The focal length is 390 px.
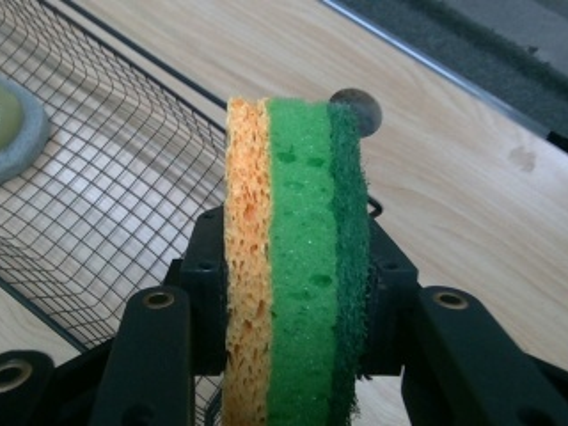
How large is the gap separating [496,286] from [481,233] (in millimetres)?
43

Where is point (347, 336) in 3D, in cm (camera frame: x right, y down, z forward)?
(1.1, 2.3, 7.3)

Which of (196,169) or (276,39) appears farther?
(276,39)

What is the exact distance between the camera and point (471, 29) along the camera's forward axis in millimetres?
1204

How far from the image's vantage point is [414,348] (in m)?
0.07

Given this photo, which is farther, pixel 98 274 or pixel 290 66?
pixel 290 66

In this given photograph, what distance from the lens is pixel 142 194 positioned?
0.945ft

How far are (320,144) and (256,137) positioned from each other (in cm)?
1.3

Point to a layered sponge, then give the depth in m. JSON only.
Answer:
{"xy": [291, 267], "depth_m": 0.072}

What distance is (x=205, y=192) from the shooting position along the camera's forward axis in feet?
0.97

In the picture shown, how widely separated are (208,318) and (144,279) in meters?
0.22

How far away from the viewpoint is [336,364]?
2.85 inches

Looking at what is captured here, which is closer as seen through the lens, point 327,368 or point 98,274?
point 327,368

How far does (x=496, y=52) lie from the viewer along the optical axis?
1.19 meters

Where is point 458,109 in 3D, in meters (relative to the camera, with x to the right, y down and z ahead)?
(0.157, -0.094, 0.363)

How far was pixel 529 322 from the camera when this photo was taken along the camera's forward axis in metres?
0.31

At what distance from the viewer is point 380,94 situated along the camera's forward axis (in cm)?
35.3

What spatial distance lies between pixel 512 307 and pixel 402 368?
0.28 meters
